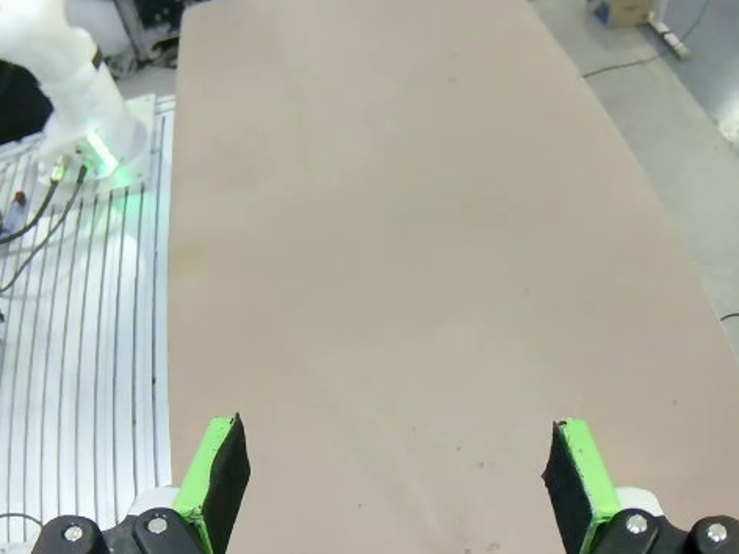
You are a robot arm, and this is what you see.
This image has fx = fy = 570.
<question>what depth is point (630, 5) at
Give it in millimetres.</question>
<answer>Approx. 2180 millimetres.</answer>
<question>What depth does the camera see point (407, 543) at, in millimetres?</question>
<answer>Approx. 468 millimetres.</answer>
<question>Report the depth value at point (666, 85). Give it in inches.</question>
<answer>Approx. 79.5 inches.</answer>
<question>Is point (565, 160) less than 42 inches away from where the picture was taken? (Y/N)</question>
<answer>Y.</answer>
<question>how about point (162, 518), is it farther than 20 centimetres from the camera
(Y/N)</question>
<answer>N.</answer>
